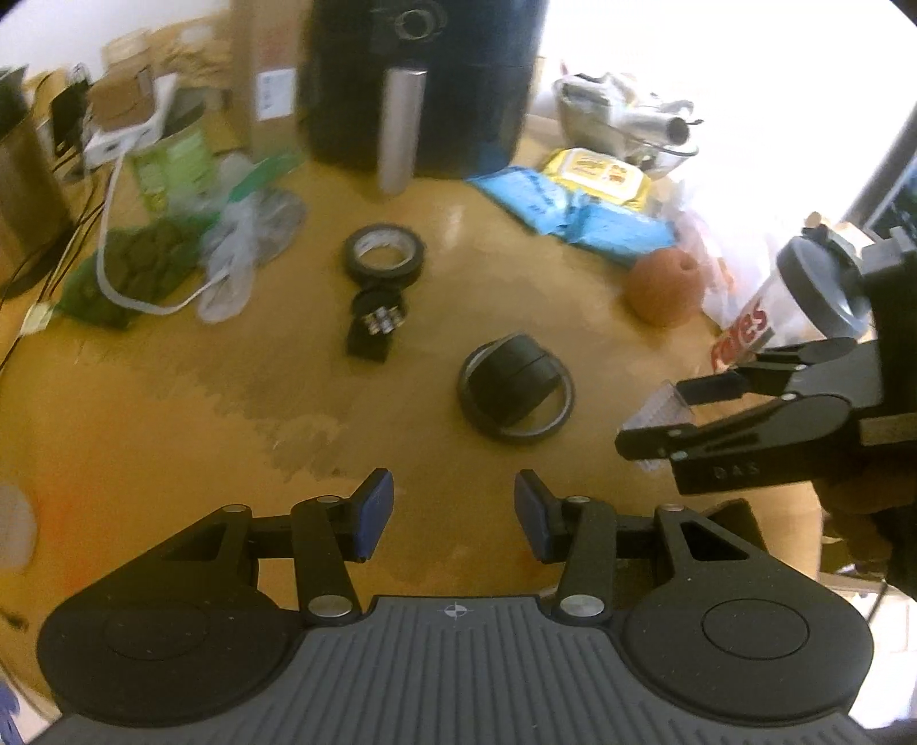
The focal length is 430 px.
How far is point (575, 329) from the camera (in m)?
0.366
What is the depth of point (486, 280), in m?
0.378
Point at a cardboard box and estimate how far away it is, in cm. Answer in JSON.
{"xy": [278, 42], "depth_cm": 30.6}
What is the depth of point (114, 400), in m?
0.263
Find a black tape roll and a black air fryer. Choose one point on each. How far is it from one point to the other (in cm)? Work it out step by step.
Black tape roll: at (373, 236), depth ≈ 36.6 cm
Black air fryer: at (402, 109), depth ≈ 31.5 cm
Offset in the image plane ≈ 11.0 cm
Depth offset = 36.6 - 31.5 = 5.1 cm
Total distance = sqrt(offset in the image plane^2 + depth offset^2) = sqrt(11.0^2 + 5.1^2) = 12.1 cm
